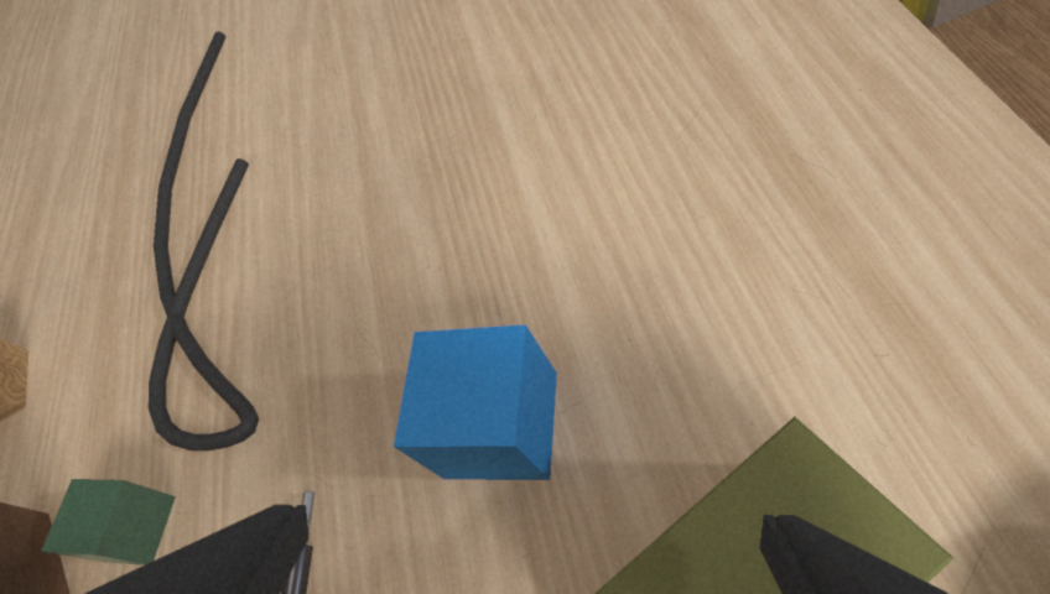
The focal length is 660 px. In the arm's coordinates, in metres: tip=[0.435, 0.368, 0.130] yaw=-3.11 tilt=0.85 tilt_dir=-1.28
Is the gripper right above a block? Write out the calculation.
Block: at (478, 405)
Where the gripper would land if it went straight down: (603, 574)
Gap right in the picture ~ -0.028 m
Gap up in the picture ~ 0.041 m
Picture right, in the arm's axes = (cos(yaw), sin(yaw)) = (cos(-3.11), sin(-3.11)) = (-1.000, -0.032)
Picture up, in the arm's axes = (-sin(yaw), cos(yaw)) = (0.032, -1.000)
Move = gap right * picture right + gap up * picture up = -0.028 * (-1.000, -0.032) + 0.041 * (0.032, -1.000) = (0.029, -0.040) m
Target = tip + move = (0.435, 0.368) + (0.029, -0.040) = (0.464, 0.328) m
Length of the move = sqrt(0.029**2 + (-0.040)**2) = 0.049 m
Lined up (within 0.02 m)? 0.049 >= 0.02, so no
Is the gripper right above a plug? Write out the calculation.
Plug: at (305, 561)
Where the gripper would land if it went straight down: (603, 574)
Gap right in the picture ~ -0.097 m
Gap up in the picture ~ 0.005 m
Picture right, in the arm's axes = (cos(yaw), sin(yaw)) = (cos(-3.11), sin(-3.11)) = (-1.000, -0.032)
Picture up, in the arm's axes = (-sin(yaw), cos(yaw)) = (0.032, -1.000)
Move = gap right * picture right + gap up * picture up = -0.097 * (-1.000, -0.032) + 0.005 * (0.032, -1.000) = (0.097, -0.002) m
Target = tip + move = (0.435, 0.368) + (0.097, -0.002) = (0.532, 0.366) m
Length of the move = sqrt(0.097**2 + (-0.002)**2) = 0.097 m
Lined up (within 0.02 m)? 0.097 >= 0.02, so no
